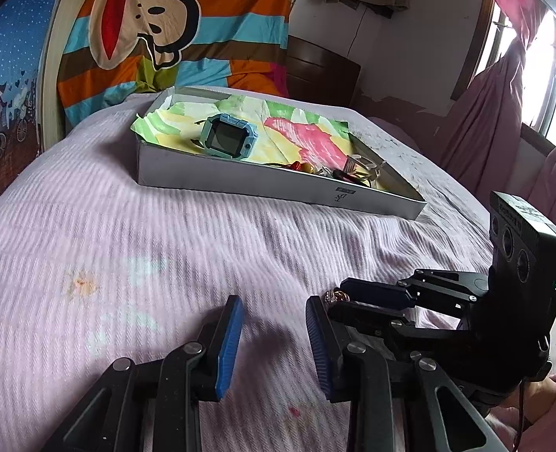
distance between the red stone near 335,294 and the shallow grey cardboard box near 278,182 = 100 mm.
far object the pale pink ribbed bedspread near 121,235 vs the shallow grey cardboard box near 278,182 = The shallow grey cardboard box.
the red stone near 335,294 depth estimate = 169 mm.
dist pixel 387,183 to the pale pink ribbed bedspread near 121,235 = 373 mm.
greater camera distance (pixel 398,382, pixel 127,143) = Pixel 127,143.
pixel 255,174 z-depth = 185 mm.
